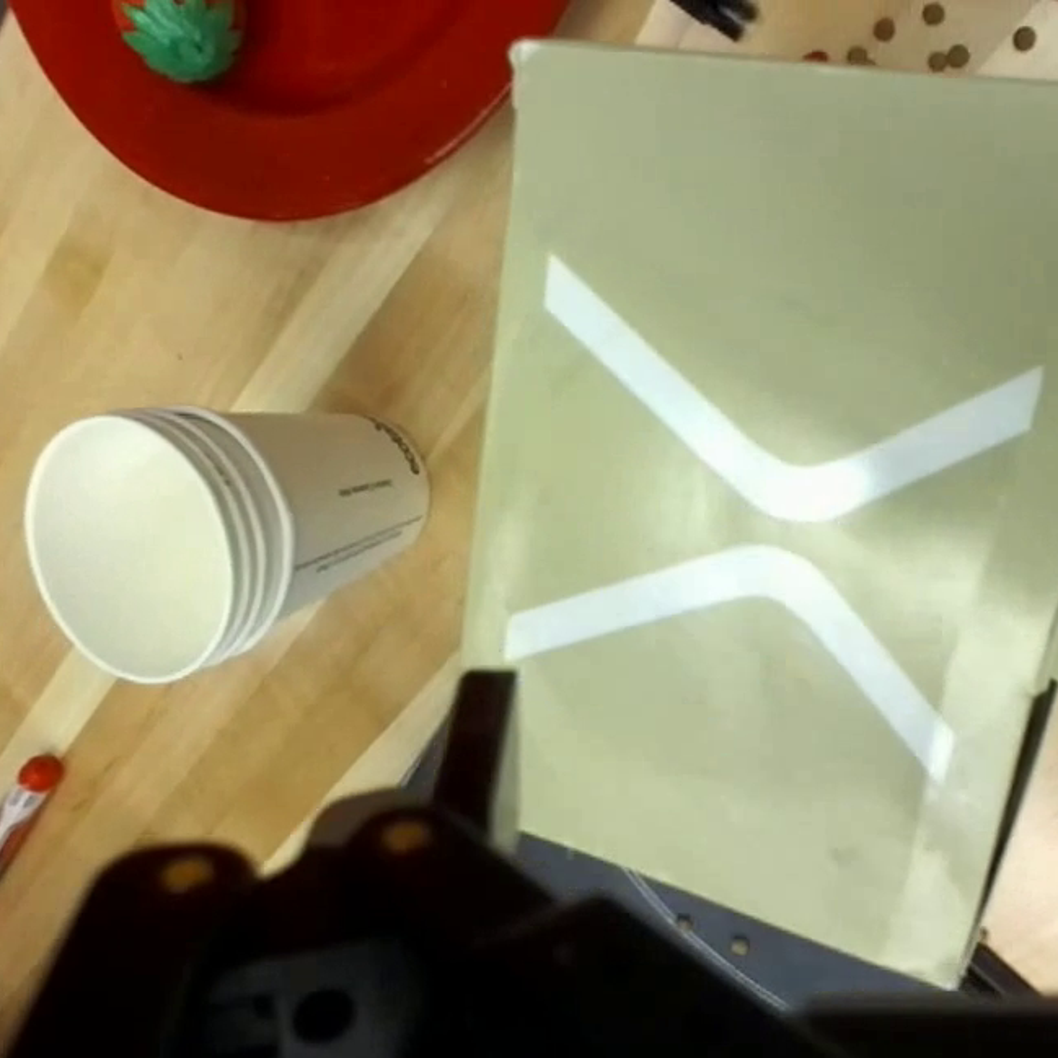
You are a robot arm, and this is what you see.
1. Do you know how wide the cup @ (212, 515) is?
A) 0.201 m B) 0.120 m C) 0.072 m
C
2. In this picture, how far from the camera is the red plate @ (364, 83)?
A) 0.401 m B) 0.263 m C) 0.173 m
A
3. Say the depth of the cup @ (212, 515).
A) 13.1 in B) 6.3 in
A
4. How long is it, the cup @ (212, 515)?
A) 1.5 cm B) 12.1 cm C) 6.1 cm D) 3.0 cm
B
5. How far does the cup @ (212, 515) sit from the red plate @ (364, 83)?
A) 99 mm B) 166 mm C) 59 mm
B
